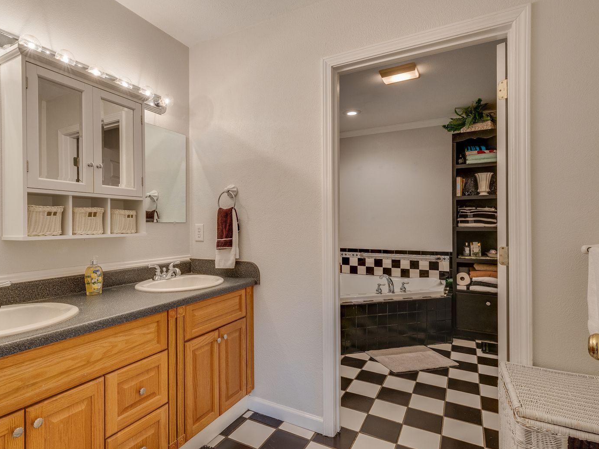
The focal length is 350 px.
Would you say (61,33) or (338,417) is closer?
(61,33)

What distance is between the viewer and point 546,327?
1.58 m

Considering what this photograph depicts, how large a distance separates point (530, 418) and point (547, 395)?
17 cm

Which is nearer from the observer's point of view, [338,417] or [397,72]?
[338,417]

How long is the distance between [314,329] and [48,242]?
4.75 feet

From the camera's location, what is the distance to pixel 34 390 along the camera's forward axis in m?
1.07

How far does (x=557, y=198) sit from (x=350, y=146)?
3.33 metres

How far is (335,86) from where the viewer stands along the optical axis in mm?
2045

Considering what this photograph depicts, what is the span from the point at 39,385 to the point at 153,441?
0.63 metres

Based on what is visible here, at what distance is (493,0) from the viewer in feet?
5.47

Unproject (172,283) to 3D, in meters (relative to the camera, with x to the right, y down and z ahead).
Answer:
(-0.79, 0.37, 2.12)

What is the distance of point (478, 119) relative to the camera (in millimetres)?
3602

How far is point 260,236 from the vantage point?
86.4 inches

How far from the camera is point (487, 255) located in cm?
379

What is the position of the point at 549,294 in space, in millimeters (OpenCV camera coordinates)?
(1038, 294, 1572)

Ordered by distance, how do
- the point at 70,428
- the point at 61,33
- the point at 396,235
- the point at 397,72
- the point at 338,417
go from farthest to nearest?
1. the point at 396,235
2. the point at 397,72
3. the point at 338,417
4. the point at 61,33
5. the point at 70,428

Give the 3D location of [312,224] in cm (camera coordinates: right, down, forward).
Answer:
(6, 0, 204)

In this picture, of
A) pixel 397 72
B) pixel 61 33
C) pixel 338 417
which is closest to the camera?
pixel 61 33

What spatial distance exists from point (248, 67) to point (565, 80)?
1615mm

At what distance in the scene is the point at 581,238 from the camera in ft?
5.01

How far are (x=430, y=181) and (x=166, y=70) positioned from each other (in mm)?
3151

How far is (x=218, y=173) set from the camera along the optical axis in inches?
91.9
